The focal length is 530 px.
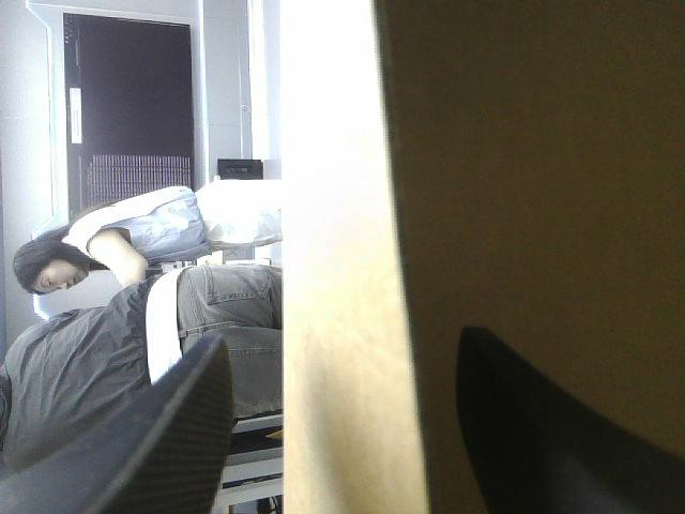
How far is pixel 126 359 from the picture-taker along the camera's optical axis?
1.17m

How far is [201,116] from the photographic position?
12.137ft

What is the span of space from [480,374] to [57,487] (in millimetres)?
72

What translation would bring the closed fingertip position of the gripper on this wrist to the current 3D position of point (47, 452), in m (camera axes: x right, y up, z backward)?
(-0.605, -0.430, -0.991)

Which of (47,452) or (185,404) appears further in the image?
(47,452)

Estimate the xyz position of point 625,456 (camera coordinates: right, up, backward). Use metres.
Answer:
(0.037, -0.029, -0.069)

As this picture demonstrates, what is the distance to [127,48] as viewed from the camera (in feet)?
11.67

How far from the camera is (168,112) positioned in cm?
362.2

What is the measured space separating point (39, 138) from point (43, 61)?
0.50m

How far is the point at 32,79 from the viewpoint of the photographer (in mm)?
3452

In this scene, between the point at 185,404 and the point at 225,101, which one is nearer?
the point at 185,404

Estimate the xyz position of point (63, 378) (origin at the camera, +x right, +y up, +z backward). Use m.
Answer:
(-0.583, -0.314, -1.135)

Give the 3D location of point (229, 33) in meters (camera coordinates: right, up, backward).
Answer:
(-0.766, 1.389, -3.750)

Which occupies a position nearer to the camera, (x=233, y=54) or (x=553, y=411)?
(x=553, y=411)

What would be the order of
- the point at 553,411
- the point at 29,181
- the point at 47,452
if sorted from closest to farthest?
the point at 553,411
the point at 47,452
the point at 29,181

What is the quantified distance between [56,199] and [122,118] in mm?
681

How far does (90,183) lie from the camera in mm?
3485

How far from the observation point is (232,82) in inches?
147.96

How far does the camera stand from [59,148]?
346.2cm

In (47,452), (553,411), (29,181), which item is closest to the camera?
(553,411)

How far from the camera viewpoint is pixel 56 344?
1163 mm

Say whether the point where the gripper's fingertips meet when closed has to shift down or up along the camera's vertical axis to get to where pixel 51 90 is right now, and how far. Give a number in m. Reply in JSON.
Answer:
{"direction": "up", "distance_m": 0.934}

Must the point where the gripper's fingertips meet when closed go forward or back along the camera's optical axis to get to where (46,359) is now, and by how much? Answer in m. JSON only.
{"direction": "forward", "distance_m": 1.027}

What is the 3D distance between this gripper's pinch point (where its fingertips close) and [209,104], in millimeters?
3818

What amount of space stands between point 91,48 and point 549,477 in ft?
13.09

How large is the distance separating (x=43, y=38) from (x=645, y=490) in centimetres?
412.5

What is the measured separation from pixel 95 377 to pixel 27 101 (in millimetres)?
2967
